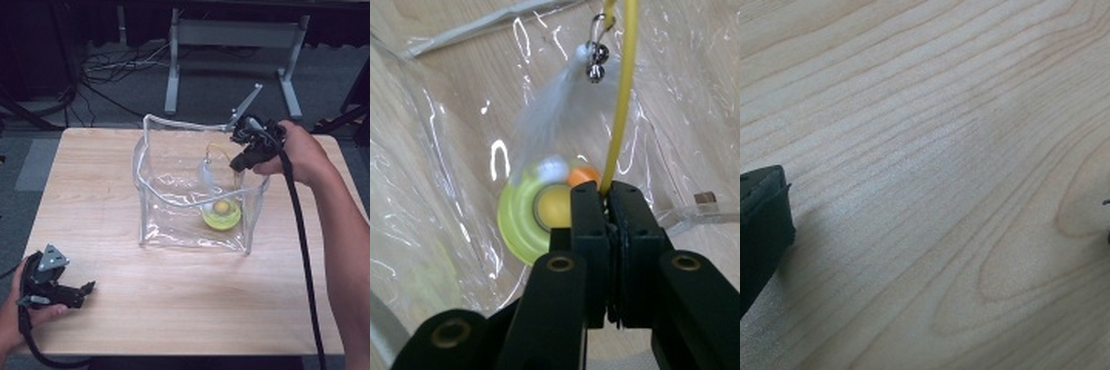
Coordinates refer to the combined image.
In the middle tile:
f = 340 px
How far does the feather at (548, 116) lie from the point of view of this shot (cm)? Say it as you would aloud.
thirty centimetres

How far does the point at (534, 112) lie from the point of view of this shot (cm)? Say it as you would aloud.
thirty centimetres

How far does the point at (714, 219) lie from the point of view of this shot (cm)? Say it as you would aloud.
twenty-six centimetres

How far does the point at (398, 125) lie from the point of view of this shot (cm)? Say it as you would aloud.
twenty-nine centimetres

